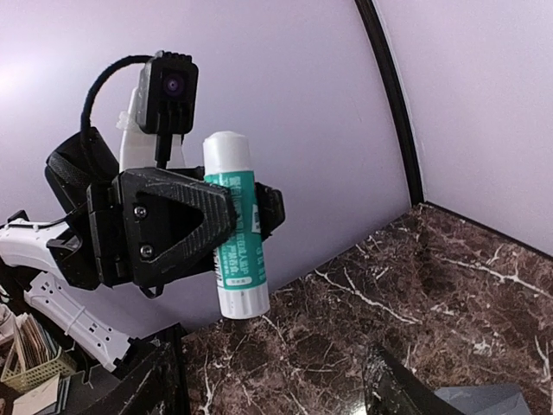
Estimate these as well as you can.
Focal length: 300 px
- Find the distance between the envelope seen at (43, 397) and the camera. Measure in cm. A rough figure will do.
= 49
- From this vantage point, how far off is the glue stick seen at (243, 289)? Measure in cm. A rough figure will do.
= 13
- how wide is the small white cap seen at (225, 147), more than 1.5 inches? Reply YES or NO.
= NO.
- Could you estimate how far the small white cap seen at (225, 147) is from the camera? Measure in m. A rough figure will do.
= 0.13
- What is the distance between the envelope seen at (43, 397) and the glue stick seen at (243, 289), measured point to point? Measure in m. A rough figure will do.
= 0.81
